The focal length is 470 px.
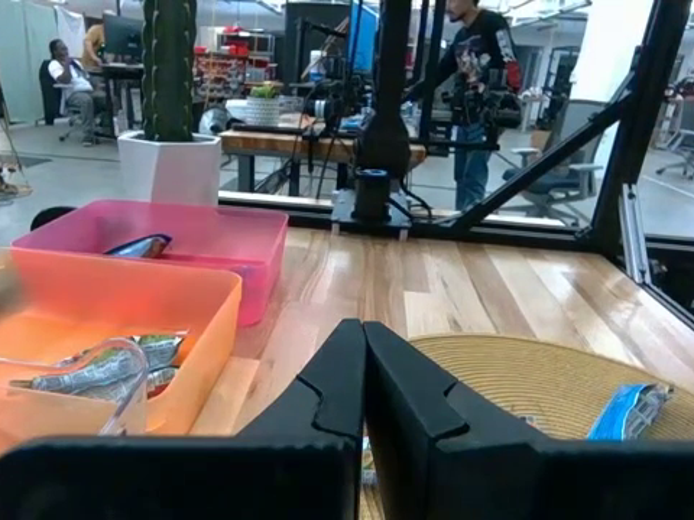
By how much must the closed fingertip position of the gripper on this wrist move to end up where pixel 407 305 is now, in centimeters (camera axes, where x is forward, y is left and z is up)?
(41.9, -6.1, -3.1)

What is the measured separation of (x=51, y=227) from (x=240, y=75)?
3393 mm

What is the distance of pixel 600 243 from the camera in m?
0.73

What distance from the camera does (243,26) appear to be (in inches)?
148.95

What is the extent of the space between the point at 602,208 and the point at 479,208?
0.581 feet

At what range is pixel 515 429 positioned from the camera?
60 mm

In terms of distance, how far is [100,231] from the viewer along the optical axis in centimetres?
58.7

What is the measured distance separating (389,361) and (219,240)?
1.843 feet

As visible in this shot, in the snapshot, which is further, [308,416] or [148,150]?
[148,150]

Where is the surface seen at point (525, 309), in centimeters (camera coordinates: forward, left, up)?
(54.6, -20.5, -5.8)

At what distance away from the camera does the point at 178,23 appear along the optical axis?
1.932ft

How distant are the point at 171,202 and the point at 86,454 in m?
0.64

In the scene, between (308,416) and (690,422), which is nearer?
(308,416)

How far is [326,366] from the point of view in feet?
0.26

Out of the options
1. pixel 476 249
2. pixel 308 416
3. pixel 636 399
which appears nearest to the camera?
pixel 308 416

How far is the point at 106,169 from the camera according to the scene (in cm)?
394.8

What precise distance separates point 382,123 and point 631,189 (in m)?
0.37

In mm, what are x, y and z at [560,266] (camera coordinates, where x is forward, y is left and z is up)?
(694, -310, -10)

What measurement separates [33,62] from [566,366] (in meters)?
5.14

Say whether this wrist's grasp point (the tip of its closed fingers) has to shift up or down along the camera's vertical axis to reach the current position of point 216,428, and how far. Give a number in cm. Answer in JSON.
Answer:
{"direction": "down", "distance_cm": 9.9}

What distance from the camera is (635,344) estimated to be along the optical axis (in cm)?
49.3

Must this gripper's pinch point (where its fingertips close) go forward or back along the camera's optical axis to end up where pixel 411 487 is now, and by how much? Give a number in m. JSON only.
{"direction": "back", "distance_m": 0.042}

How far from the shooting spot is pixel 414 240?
2.452ft

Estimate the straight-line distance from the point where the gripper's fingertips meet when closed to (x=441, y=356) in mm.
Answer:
343

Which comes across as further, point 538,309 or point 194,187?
point 194,187

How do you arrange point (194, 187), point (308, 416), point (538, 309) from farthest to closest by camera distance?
1. point (194, 187)
2. point (538, 309)
3. point (308, 416)

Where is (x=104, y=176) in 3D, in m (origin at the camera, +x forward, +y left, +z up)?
(3.750, 1.992, 0.683)
